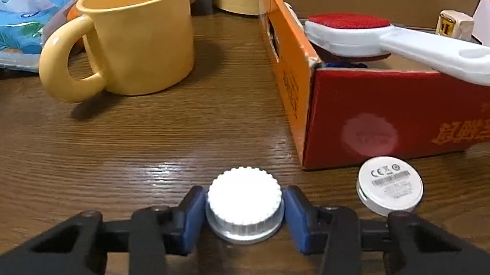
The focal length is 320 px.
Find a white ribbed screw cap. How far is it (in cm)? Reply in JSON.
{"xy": [244, 209], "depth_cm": 14.7}
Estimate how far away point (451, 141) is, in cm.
18.7
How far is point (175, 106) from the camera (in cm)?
24.5
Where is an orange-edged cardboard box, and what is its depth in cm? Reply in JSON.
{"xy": [397, 107], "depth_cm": 16.2}
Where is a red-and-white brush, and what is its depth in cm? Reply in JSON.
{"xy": [347, 35], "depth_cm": 22.1}
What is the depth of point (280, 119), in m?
0.233
